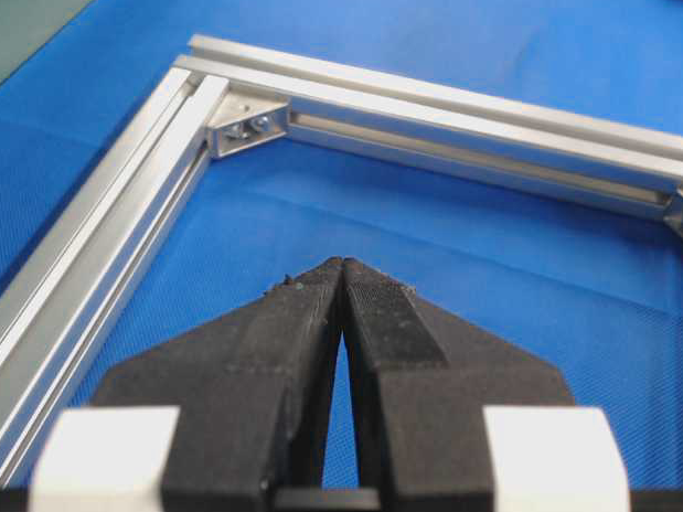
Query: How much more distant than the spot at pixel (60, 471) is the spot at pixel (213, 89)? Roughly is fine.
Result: Approximately 27 centimeters
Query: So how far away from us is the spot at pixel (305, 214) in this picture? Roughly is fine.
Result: Approximately 31 centimeters
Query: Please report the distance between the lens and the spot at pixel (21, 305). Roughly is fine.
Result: Approximately 25 centimeters
